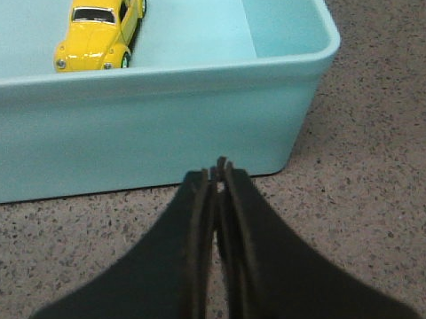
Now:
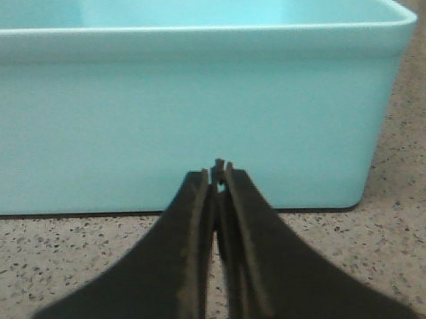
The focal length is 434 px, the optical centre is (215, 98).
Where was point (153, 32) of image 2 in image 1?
[72, 80]
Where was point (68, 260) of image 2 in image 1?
[28, 251]
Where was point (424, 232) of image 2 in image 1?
[337, 192]
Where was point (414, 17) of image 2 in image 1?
[337, 40]
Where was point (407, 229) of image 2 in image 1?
[323, 190]
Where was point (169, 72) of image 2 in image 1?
[95, 106]
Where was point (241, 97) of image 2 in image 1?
[171, 118]
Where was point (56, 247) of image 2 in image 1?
[15, 238]
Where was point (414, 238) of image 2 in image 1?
[328, 200]
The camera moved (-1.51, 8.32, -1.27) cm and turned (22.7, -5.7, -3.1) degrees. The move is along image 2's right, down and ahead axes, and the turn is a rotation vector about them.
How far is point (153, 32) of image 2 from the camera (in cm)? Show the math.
Match in image 1: (72, 80)
Lens distortion: small
With the camera's turn undone = (72, 80) rotated by (-22.7, 5.7, 3.1) degrees = (108, 250)
Disparity in y = 250 - 32 = 218 px
Pixels from centre = 250 - 98 = 152 px
Depth = (focal length × move down - pixels from centre × move ahead) / disparity = (434 × 8.32 - 152 × (-1.27)) / 218 = (3610.88 - (-193.04)) / 218 = 3803.92 / 218 = 17.4 cm
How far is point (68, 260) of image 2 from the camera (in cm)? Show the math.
Match in image 1: (28, 251)
Lens distortion: small
With the camera's turn undone = (28, 251) rotated by (-22.7, 5.7, 3.1) degrees = (23, 463)
Disparity in y = 463 - 260 = 203 px
Pixels from centre = 463 - 98 = 365 px
Depth = (focal length × move down - pixels from centre × move ahead) / disparity = (434 × 8.32 - 365 × (-1.27)) / 203 = (3610.88 - (-463.55)) / 203 = 4074.43 / 203 = 20.1 cm
